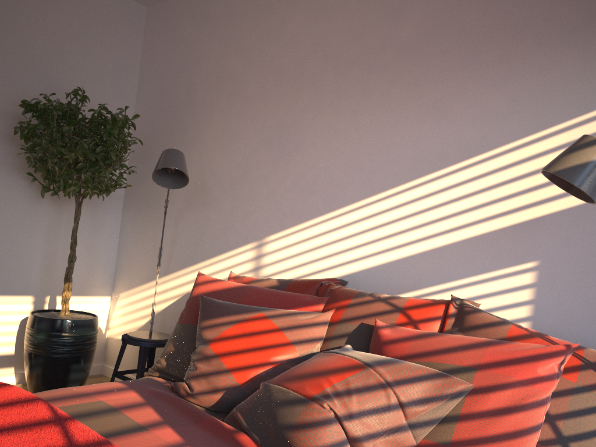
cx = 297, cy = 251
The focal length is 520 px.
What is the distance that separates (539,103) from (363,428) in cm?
159

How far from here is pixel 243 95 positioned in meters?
3.32

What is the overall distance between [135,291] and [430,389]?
282 centimetres

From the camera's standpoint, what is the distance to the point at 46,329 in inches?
126

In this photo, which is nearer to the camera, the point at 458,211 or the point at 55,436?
the point at 55,436

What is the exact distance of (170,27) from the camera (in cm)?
386

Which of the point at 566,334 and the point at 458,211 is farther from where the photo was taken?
the point at 458,211

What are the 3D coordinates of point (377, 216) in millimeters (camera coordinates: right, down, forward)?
(409, -180, 2651)

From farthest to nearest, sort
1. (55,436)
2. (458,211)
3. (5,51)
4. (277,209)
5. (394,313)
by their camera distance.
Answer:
(5,51) → (277,209) → (458,211) → (394,313) → (55,436)

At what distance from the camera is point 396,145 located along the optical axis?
8.58ft

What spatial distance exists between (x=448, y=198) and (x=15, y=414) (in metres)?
1.92

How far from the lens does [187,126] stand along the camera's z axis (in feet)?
12.0

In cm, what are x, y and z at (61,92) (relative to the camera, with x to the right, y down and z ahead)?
(-165, -112, 361)

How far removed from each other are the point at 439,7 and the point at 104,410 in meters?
2.33

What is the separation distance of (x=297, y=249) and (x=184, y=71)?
170 cm

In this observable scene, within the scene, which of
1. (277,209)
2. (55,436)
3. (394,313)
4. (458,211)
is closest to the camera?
(55,436)

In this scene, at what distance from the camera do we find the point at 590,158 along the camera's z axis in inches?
60.7

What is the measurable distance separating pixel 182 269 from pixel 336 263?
128 centimetres

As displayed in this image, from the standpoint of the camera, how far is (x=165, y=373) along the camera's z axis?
7.74 feet

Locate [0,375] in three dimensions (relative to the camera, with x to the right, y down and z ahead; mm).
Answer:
(-1999, 828, 3461)

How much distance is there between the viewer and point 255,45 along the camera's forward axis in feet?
10.8

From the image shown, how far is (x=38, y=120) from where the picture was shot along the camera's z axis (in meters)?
3.22

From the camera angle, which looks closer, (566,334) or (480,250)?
(566,334)
